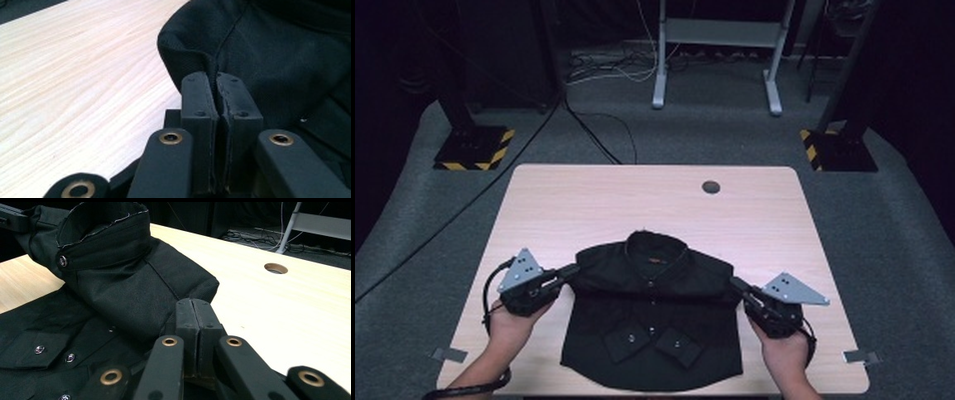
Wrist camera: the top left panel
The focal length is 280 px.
Behind the spot at pixel (242, 91), at a greater camera distance, sits the spot at pixel (0, 45), by 28.5 cm.
Behind the spot at pixel (173, 172), at a greater camera distance, sits the shoulder fabric @ (273, 58), by 11.2 cm.
Behind the spot at pixel (218, 33), at a greater camera distance, sits the spot at pixel (304, 124), by 6.2 cm.
Behind the spot at pixel (204, 155), at a greater camera distance, sits the spot at pixel (88, 64), by 25.9 cm.
Measured point to point, the spot at pixel (173, 172) and the shoulder fabric @ (273, 58) are 13.6 cm apart.
The segment joining the spot at pixel (304, 124) and the spot at pixel (204, 155) has a length of 20.1 cm.
